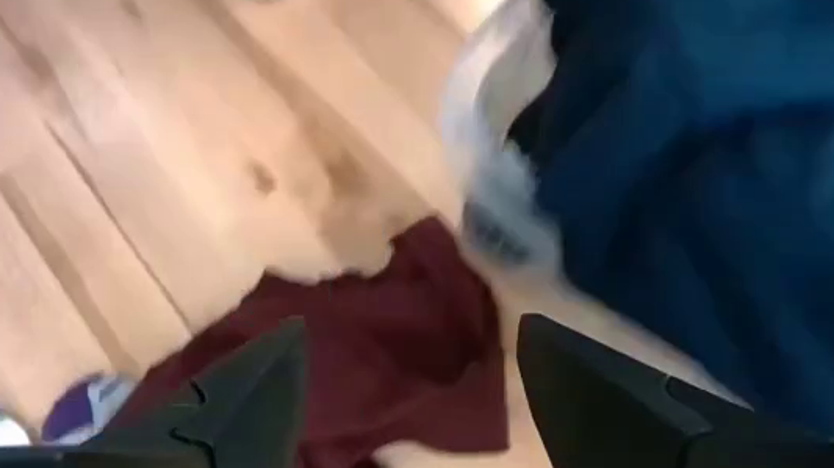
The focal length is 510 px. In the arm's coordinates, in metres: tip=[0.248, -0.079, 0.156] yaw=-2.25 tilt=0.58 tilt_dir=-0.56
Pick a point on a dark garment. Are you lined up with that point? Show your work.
Dark garment: pixel (404, 331)
Spot straight below the gripper: (419, 360)
Error right in the image ≈ -0.008 m
Error up in the image ≈ 0.014 m
Image right, in the arm's axes = (cos(yaw), sin(yaw)) = (cos(-2.25), sin(-2.25)) = (-0.628, -0.778)
Image up, in the arm's axes = (-sin(yaw), cos(yaw)) = (0.778, -0.628)
Move = error right · image right + error up · image up = -0.008 · (-0.628, -0.778) + 0.014 · (0.778, -0.628) = (0.016, -0.003) m
Goal = tip + move = (0.248, -0.079) + (0.016, -0.003) = (0.264, -0.082) m
Distance to move = √(0.016² + (-0.003)²) = 0.016 m
Lined up (within 0.02 m)? 0.016 < 0.02, so yes
